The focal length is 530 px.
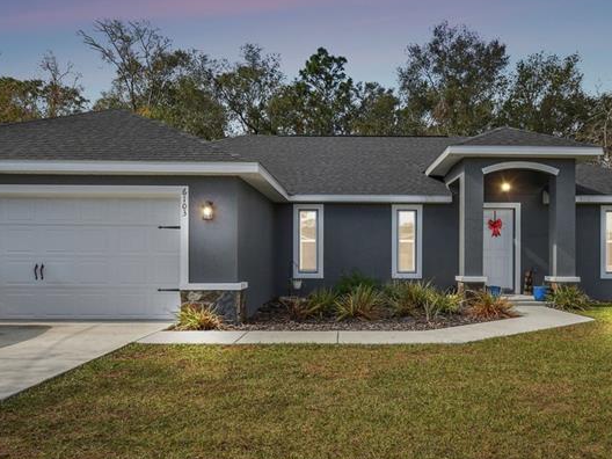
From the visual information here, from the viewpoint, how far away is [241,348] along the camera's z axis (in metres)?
7.32

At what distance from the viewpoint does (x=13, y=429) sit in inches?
166

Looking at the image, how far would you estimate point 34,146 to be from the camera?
10082 mm

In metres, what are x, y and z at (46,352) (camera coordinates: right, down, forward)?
(-3.27, 1.59, 7.06)

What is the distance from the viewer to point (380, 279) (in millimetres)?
13032

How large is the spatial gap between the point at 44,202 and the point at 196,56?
2270 centimetres

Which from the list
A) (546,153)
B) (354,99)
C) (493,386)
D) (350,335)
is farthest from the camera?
(354,99)

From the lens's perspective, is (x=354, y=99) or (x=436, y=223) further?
(x=354, y=99)

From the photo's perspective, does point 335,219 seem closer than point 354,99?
Yes

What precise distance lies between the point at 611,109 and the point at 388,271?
19.3m

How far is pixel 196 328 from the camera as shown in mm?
9022

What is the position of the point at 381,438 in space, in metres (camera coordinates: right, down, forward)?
(0.57, 1.54, 3.81)

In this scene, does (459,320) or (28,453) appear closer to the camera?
(28,453)

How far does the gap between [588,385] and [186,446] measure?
12.9 ft

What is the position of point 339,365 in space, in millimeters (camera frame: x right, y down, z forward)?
(410, 1609, 6174)

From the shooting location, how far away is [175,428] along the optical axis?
13.6 ft

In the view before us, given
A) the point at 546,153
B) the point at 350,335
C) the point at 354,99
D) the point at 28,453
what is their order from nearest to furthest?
the point at 28,453 < the point at 350,335 < the point at 546,153 < the point at 354,99

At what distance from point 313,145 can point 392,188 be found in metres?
3.89

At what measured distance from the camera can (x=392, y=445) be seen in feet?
12.1

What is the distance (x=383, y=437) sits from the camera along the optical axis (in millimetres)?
3834

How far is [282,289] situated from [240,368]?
23.9 ft

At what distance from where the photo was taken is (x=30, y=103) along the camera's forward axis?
2721cm

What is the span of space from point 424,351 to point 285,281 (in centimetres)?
679
